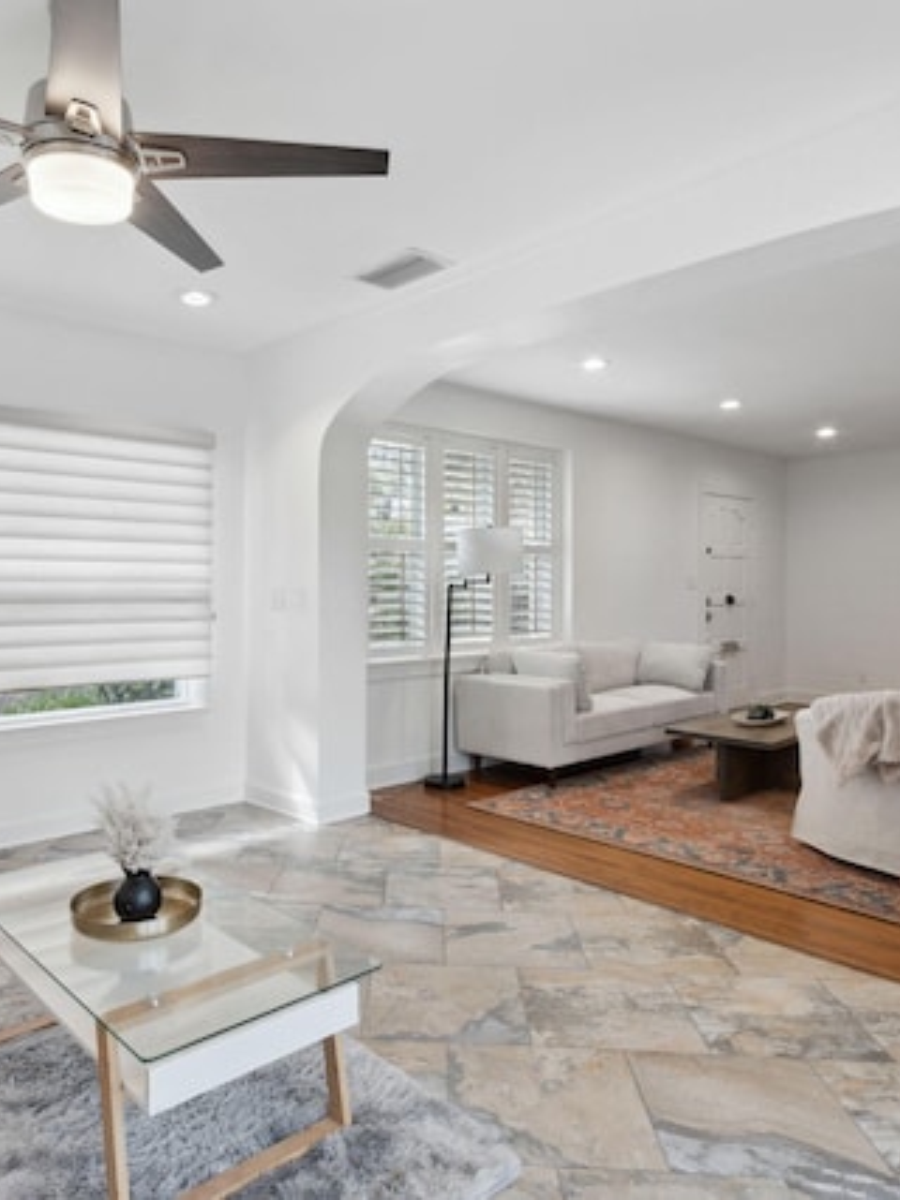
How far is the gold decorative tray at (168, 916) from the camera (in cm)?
209.0
